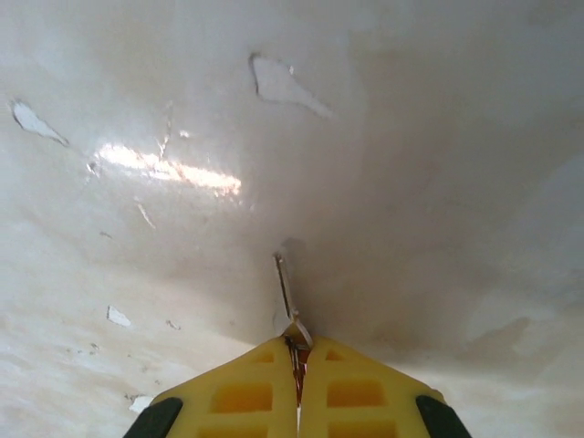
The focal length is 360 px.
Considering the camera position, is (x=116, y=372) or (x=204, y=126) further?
(x=116, y=372)

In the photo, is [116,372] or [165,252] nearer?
[165,252]

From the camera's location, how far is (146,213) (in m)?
0.080

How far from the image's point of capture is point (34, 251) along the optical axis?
0.299 ft

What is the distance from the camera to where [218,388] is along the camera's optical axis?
0.226 ft

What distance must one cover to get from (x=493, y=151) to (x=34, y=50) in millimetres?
85

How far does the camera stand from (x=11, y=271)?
96 mm

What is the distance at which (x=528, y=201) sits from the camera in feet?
0.217

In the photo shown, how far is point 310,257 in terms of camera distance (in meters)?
0.080

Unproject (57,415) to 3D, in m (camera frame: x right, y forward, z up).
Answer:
(-0.087, 0.132, -0.072)

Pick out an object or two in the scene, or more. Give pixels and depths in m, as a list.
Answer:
- pale counter (137, 229): 0.083 m

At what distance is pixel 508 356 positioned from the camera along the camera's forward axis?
0.086 m

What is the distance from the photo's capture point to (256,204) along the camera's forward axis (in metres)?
0.075

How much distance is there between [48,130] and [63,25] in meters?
0.022

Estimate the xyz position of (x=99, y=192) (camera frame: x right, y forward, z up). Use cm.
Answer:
(-4.3, 7.9, 0.7)

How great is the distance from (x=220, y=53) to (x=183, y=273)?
5.1 centimetres

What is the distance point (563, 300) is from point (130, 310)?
0.105 meters
